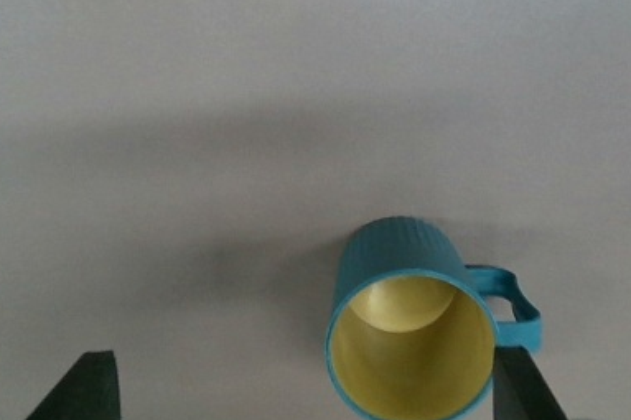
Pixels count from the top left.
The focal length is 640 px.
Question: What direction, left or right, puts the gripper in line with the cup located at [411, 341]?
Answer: right

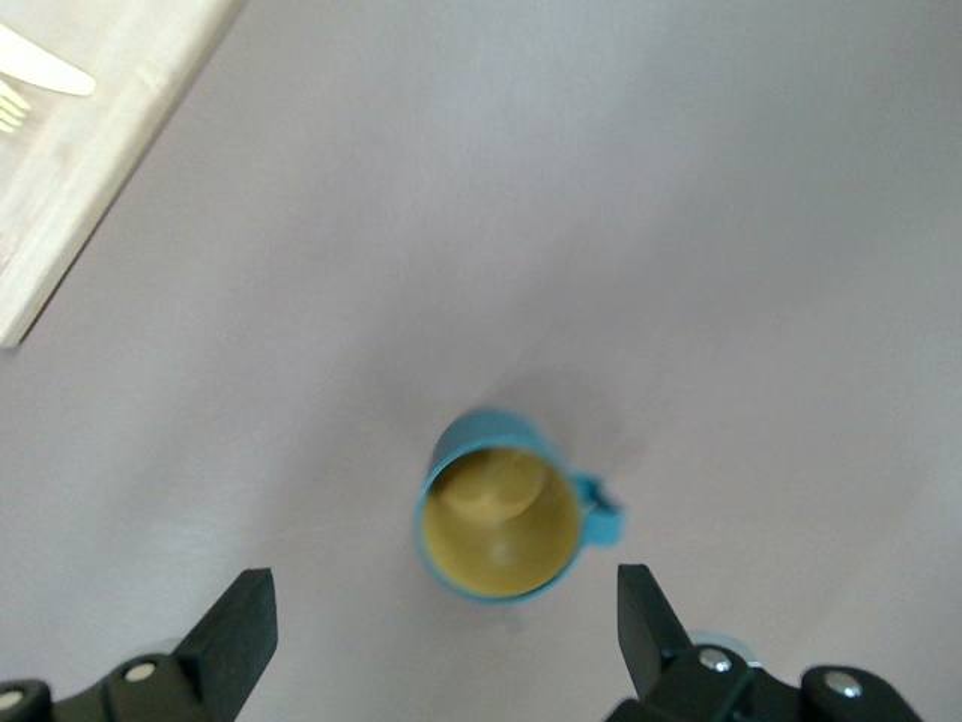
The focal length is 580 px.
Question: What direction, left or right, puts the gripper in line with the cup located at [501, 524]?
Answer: right

